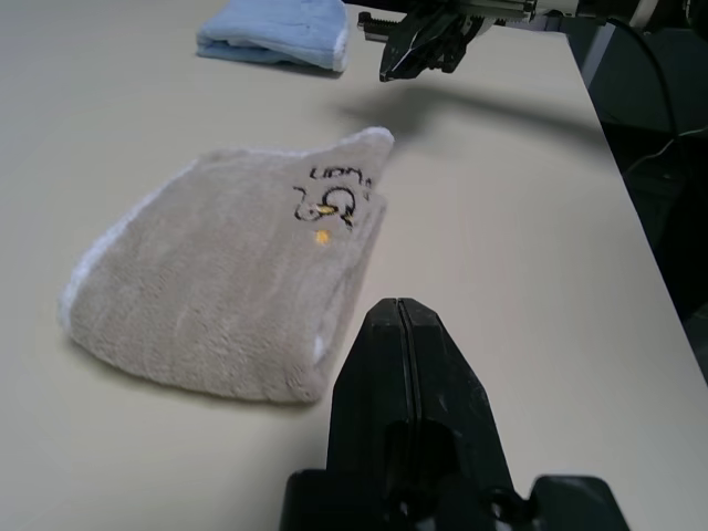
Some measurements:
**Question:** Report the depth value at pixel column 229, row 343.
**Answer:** Roughly 7.4 inches

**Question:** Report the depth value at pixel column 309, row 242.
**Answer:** Roughly 8.7 inches

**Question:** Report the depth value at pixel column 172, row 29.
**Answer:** Roughly 20.3 inches

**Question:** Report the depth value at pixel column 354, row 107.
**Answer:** Roughly 15.8 inches

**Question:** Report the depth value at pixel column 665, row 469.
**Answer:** Roughly 7.1 inches

